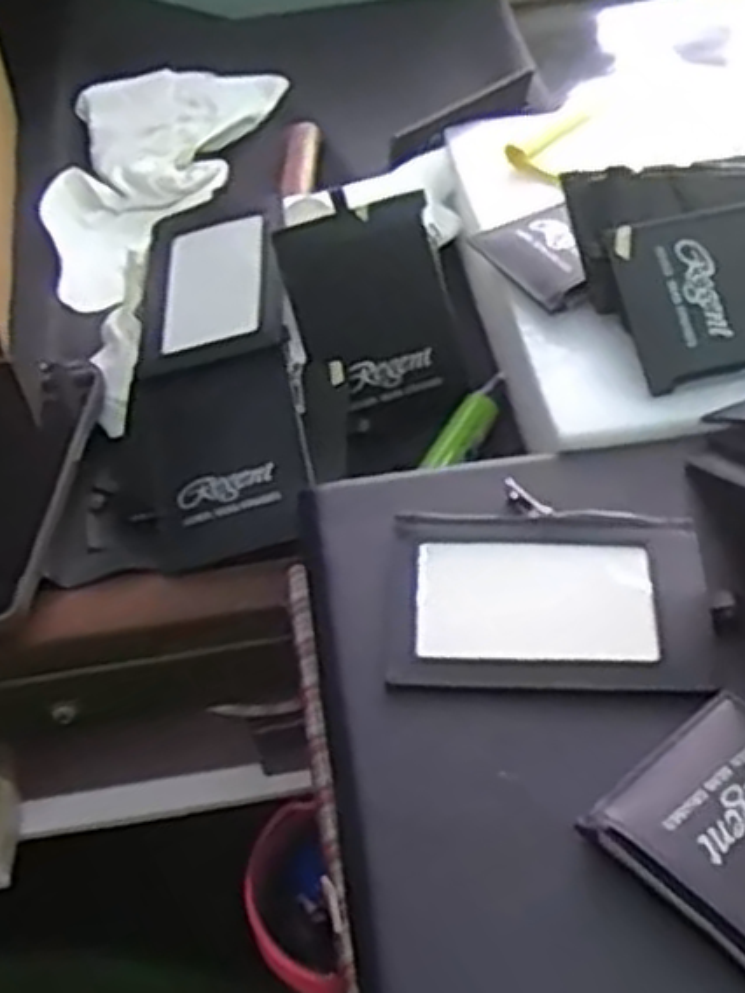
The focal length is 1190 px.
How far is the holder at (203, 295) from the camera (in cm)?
58.6
